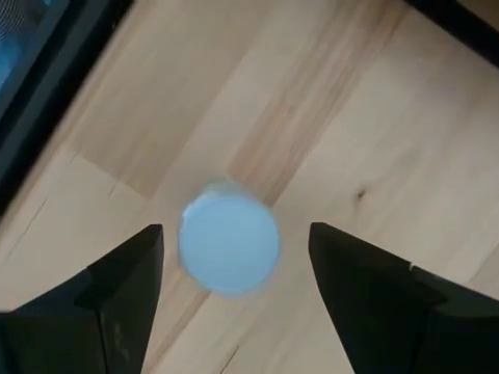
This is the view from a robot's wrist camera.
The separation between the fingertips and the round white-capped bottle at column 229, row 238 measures 25 millimeters.
